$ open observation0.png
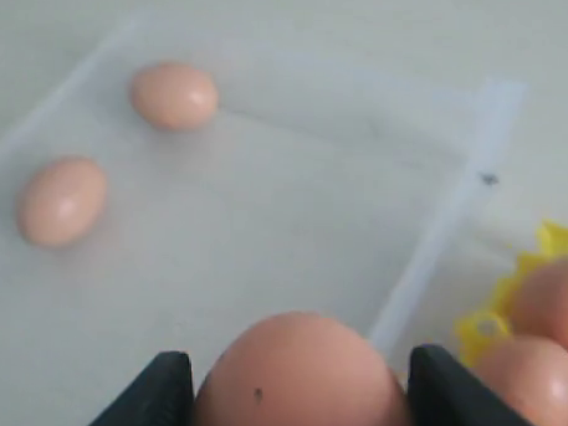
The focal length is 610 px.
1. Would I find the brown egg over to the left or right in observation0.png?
Left
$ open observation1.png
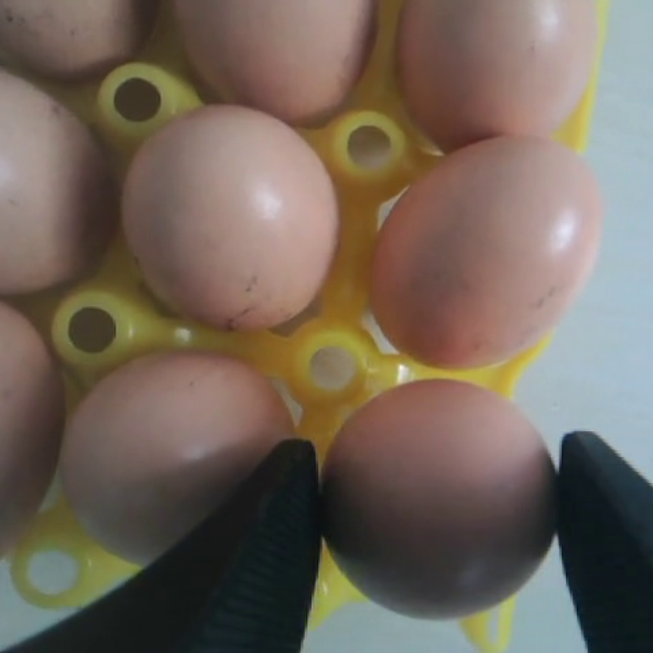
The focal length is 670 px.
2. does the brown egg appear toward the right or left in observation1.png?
Right
